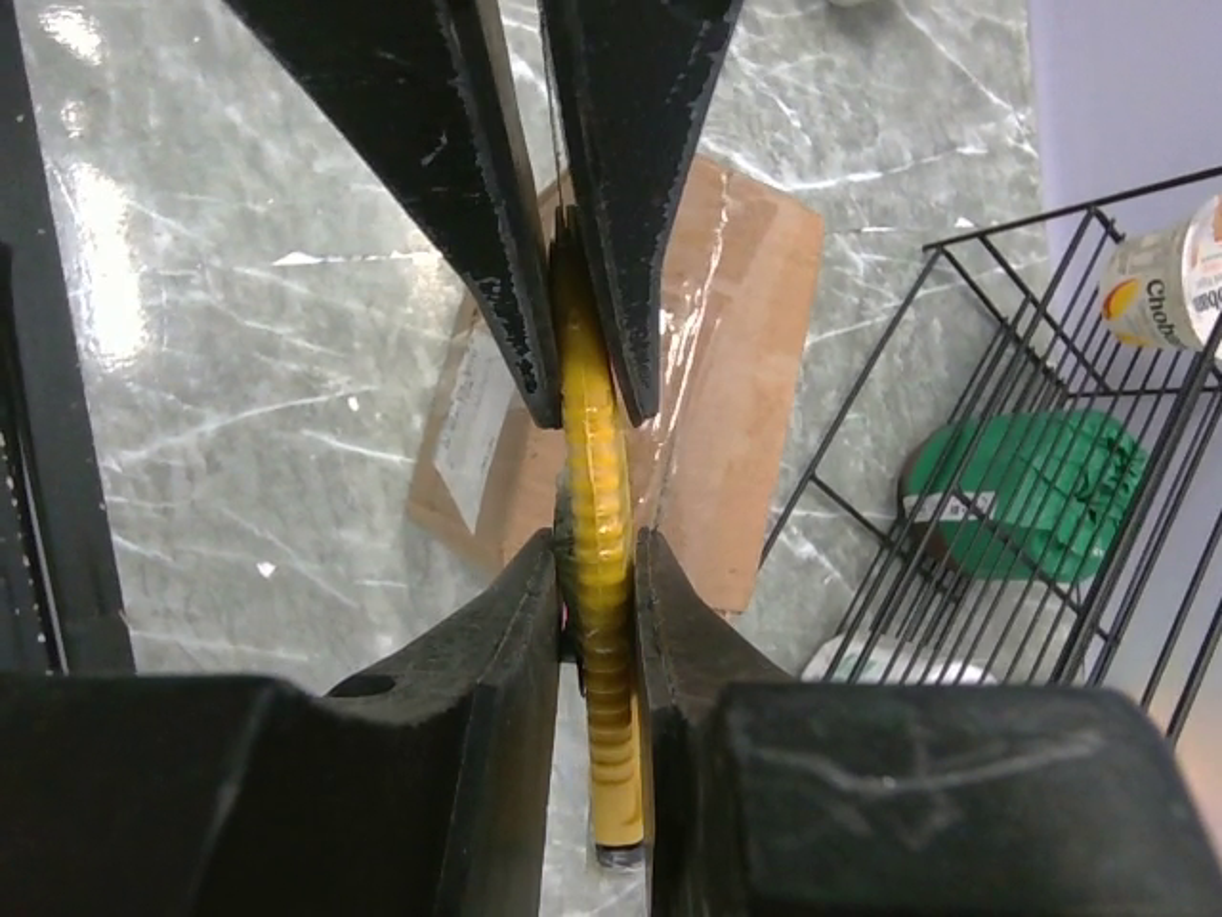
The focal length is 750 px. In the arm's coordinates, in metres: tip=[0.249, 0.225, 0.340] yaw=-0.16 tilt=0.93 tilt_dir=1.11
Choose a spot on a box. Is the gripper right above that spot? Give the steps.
Box: pixel (737, 363)
Where the gripper would land: (471, 499)
Error right in the picture: about 0.092 m
Error up in the picture: about 0.052 m
Picture right, in the arm's axes = (cos(yaw), sin(yaw)) = (cos(-0.16), sin(-0.16)) = (0.987, -0.159)
Picture up, in the arm's axes = (-sin(yaw), cos(yaw)) = (0.159, 0.987)
Move = error right * picture right + error up * picture up = 0.092 * (0.987, -0.159) + 0.052 * (0.159, 0.987) = (0.099, 0.037) m
Goal = tip + move = (0.249, 0.225) + (0.099, 0.037) = (0.348, 0.262) m
Distance to move = sqrt(0.099^2 + 0.037^2) = 0.106 m
Lined up (within 0.02 m)? 0.106 >= 0.02, so no
